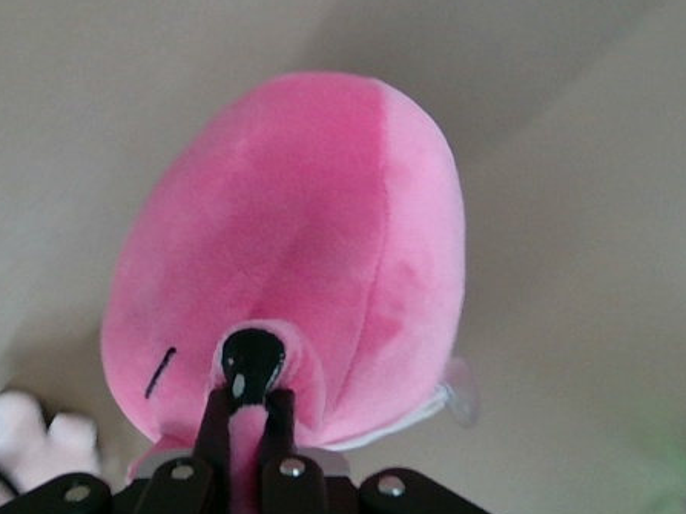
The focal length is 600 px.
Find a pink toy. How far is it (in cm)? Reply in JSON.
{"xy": [306, 224], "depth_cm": 17.9}
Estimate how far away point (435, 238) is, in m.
0.18
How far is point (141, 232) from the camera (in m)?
0.20
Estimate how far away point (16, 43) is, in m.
0.40
